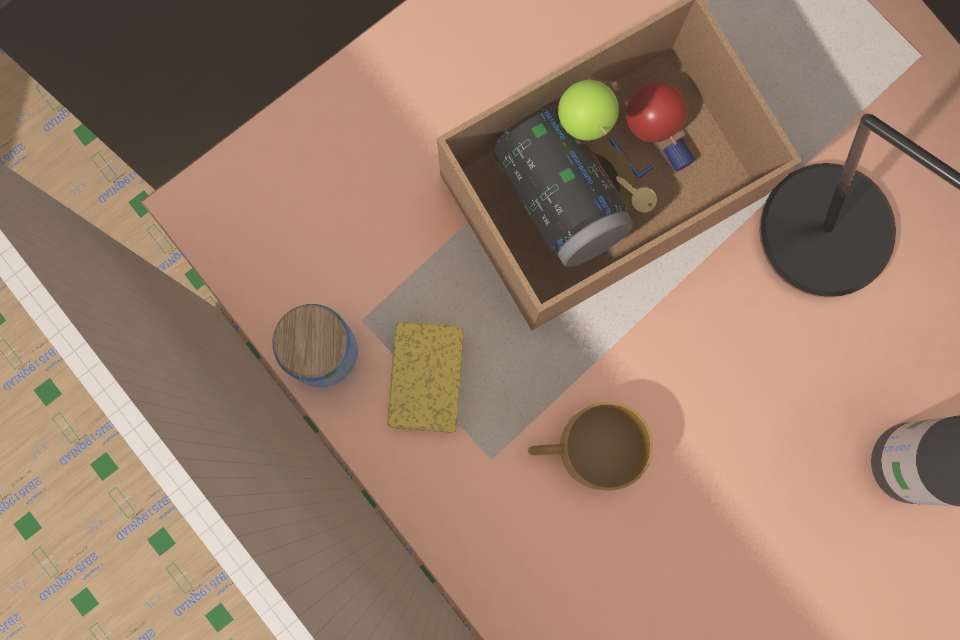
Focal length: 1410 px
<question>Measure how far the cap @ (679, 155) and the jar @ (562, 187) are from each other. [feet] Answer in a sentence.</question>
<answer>The jar @ (562, 187) lies at a distance from the cap @ (679, 155) of about 0.6 ft.</answer>
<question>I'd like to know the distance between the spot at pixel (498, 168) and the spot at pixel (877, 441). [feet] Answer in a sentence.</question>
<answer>The spot at pixel (877, 441) lies at a distance from the spot at pixel (498, 168) of about 1.7 ft.</answer>
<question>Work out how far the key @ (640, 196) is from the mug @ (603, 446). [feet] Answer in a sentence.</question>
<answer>The actual distance between the key @ (640, 196) and the mug @ (603, 446) is close to 0.9 ft.</answer>
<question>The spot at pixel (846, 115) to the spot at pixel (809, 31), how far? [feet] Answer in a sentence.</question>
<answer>The real-world distance between the spot at pixel (846, 115) and the spot at pixel (809, 31) is approximately 0.3 ft.</answer>
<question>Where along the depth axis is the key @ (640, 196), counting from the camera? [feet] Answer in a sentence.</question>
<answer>From the lens, the key @ (640, 196) is about 4.9 ft away.</answer>
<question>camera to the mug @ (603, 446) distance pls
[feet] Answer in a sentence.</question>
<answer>The camera is separated from the mug @ (603, 446) by 5.0 ft.</answer>
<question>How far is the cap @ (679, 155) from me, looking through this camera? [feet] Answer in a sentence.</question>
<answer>From the viewpoint of this photo, the cap @ (679, 155) is 5.0 ft away.</answer>
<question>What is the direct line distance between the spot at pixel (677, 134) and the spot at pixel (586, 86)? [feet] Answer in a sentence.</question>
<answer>The distance from the spot at pixel (677, 134) to the spot at pixel (586, 86) is 0.7 ft.</answer>
